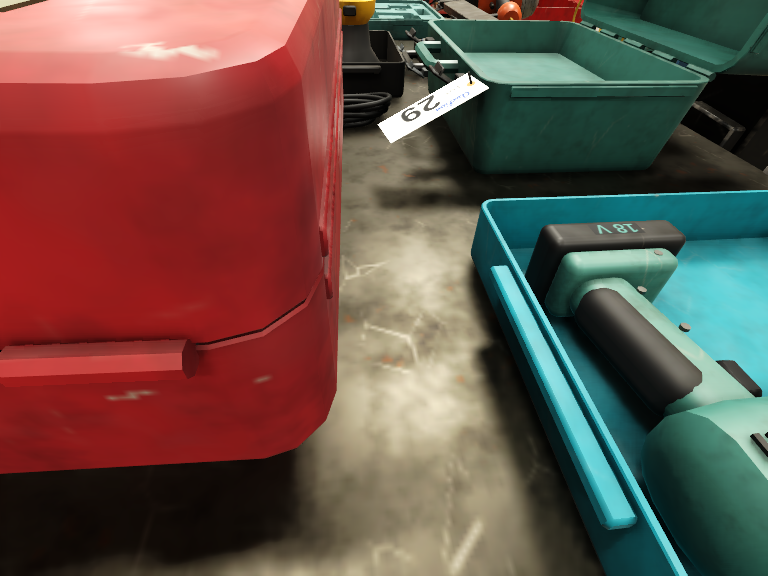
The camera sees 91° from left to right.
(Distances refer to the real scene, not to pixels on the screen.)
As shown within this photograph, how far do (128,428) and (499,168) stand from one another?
1.575 feet

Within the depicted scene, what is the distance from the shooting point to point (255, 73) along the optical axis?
0.214 feet

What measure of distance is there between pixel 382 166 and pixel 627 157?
1.053 ft

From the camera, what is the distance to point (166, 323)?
0.284ft

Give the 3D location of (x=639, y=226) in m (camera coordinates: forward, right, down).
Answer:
(0.294, 0.198, -0.048)

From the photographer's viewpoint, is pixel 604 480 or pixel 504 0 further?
pixel 504 0

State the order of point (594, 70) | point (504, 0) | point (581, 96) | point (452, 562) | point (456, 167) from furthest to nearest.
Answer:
point (504, 0) > point (594, 70) > point (456, 167) > point (581, 96) > point (452, 562)

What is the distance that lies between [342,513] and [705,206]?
0.423 meters

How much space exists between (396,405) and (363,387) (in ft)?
0.088

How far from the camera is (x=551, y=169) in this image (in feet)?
1.642

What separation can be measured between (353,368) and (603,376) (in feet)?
0.595

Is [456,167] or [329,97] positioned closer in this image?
[329,97]

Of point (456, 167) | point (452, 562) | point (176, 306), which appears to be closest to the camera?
point (176, 306)

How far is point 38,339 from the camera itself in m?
0.087

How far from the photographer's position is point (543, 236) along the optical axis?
29.3cm

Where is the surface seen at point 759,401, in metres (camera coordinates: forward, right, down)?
(0.187, 0.184, 0.056)

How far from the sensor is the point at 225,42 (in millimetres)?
65

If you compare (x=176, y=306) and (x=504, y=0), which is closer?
(x=176, y=306)

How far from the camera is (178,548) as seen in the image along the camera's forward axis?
0.198m

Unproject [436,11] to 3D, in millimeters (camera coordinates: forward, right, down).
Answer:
(1119, 154, -813)

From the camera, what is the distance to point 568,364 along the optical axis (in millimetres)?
215

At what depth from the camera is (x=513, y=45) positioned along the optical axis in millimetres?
698

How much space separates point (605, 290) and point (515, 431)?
4.53 inches
